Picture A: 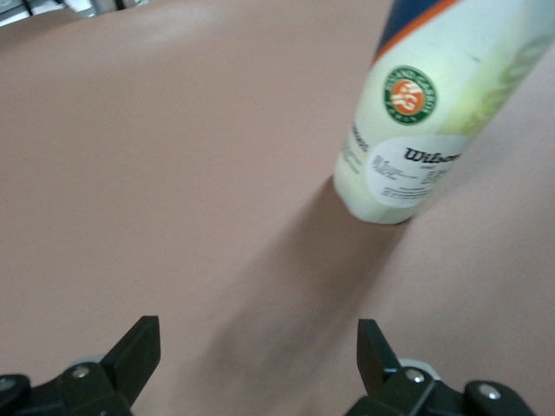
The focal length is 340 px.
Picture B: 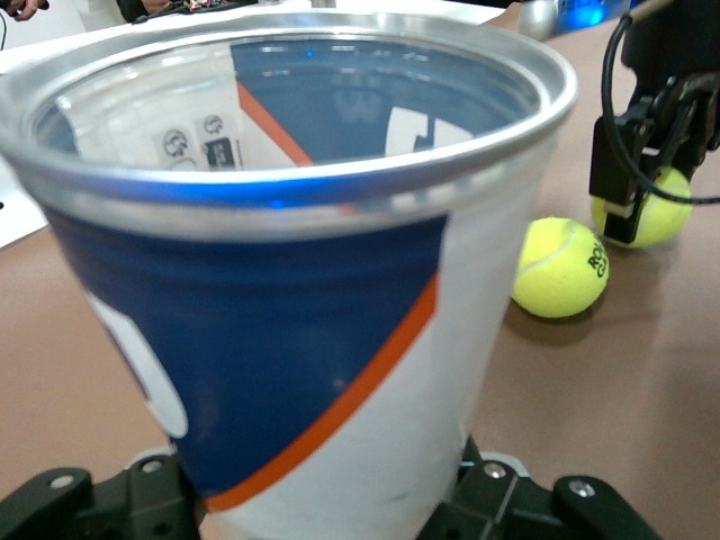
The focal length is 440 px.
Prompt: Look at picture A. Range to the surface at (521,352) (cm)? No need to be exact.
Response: 22 cm, roughly.

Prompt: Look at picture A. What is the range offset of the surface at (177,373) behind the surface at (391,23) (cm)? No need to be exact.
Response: About 4 cm.

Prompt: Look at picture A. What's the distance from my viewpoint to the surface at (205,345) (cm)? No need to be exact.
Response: Close to 21 cm.

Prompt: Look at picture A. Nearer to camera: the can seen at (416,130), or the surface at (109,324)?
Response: The can seen at (416,130) is the nearer one.

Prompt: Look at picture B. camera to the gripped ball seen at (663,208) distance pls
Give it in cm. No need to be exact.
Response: That's 32 cm.

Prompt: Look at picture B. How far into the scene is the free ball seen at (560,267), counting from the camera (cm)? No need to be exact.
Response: The depth is 28 cm.

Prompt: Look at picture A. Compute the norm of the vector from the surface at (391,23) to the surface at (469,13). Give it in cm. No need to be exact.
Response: Best guess: 4 cm.

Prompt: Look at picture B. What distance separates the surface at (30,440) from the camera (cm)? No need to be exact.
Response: Approximately 25 cm.

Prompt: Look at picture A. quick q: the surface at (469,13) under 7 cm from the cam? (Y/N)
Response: N

